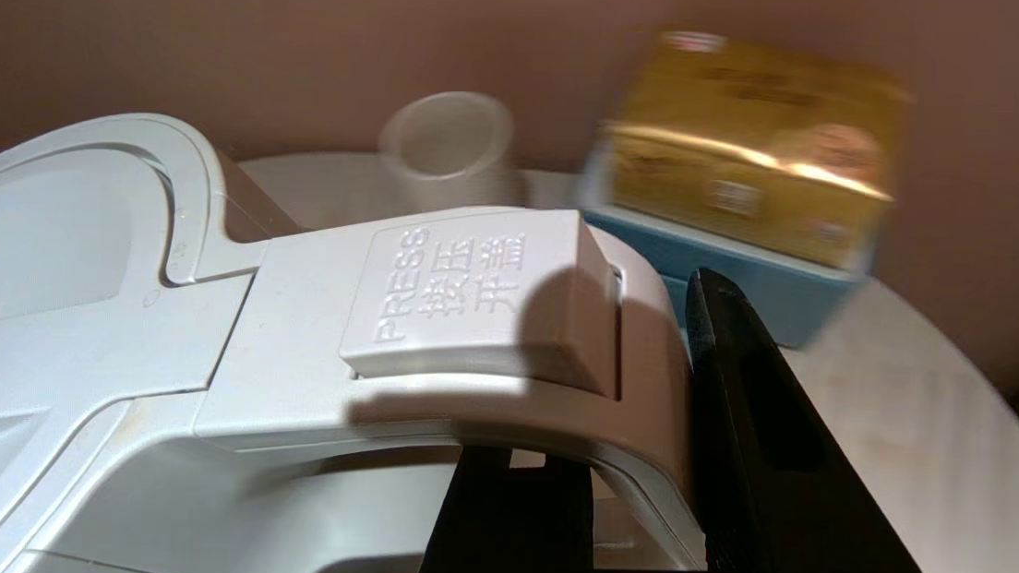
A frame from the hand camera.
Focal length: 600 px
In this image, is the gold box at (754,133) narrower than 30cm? yes
